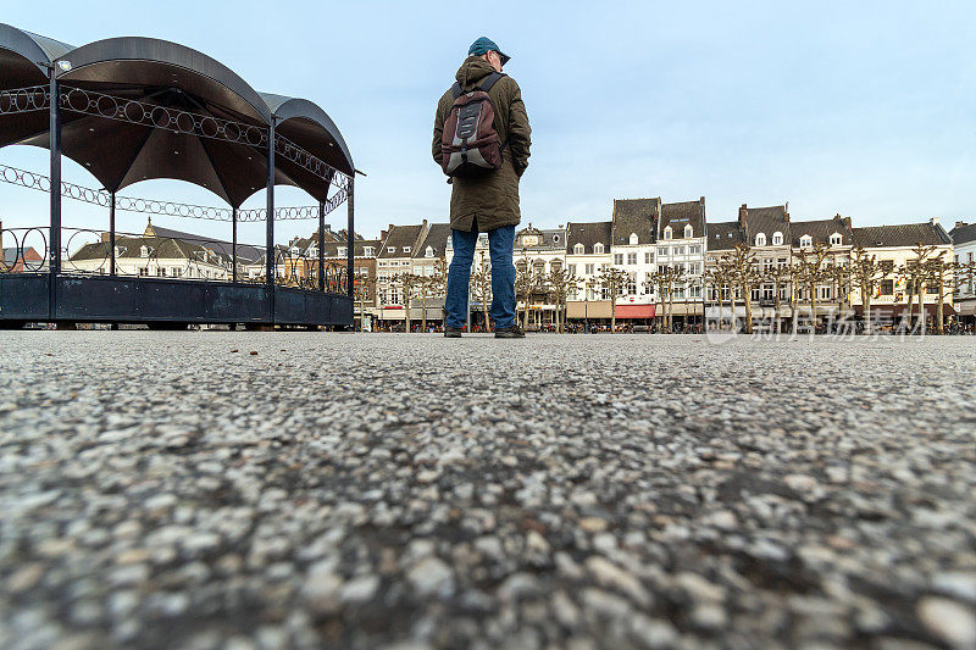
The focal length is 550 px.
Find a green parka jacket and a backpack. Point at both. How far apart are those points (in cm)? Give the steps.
Green parka jacket: at (498, 183), depth ≈ 299.1 cm
Backpack: at (471, 132), depth ≈ 287.0 cm
Difference in the image plane ≈ 27.5 cm
Depth difference = 299.1 − 287.0 = 12.1 cm
Straight-line distance = √(difference in the image plane² + depth difference²) = √(27.5² + 12.1²) = 30.0 cm
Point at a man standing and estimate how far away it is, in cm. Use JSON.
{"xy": [484, 185], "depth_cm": 300.0}
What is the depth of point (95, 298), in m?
4.05
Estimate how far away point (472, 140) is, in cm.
286.4
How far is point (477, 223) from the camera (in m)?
3.07
